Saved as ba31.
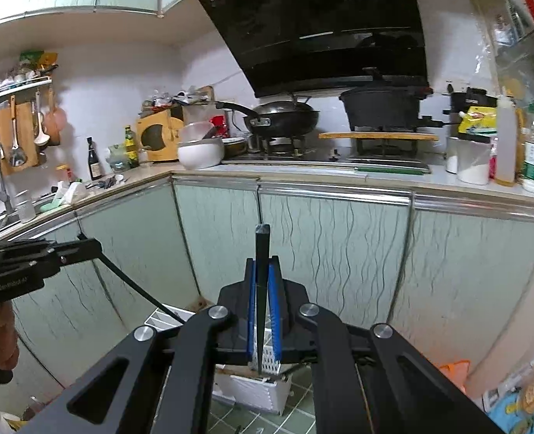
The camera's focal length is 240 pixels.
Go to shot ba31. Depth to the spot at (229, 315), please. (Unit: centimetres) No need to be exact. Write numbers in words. eight centimetres
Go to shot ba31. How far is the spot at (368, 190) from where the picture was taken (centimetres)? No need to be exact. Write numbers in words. fifty-four centimetres
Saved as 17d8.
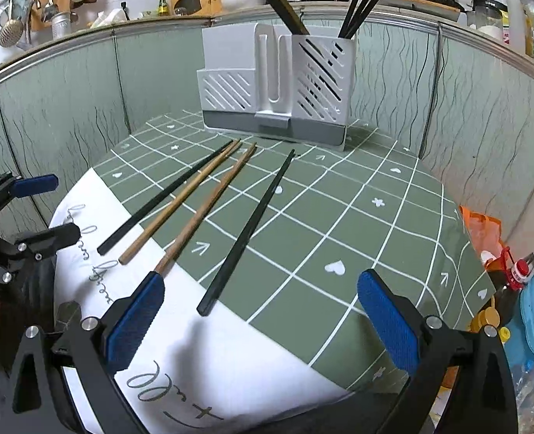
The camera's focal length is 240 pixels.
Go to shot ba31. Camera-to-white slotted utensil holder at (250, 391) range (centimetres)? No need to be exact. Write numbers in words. twenty-nine centimetres
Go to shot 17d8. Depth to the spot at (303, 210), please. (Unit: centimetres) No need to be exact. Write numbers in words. twenty-two centimetres
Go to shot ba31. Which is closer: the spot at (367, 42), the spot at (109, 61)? the spot at (367, 42)
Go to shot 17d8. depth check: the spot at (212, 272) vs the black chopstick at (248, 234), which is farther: the black chopstick at (248, 234)
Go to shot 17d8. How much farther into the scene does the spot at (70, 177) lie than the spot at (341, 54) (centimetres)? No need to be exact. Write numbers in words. thirty-eight centimetres
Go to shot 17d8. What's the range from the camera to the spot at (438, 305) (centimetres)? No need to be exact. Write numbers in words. sixteen centimetres
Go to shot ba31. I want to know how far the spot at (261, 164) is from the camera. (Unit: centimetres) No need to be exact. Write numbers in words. eighty centimetres
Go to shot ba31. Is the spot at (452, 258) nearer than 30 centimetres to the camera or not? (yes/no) no
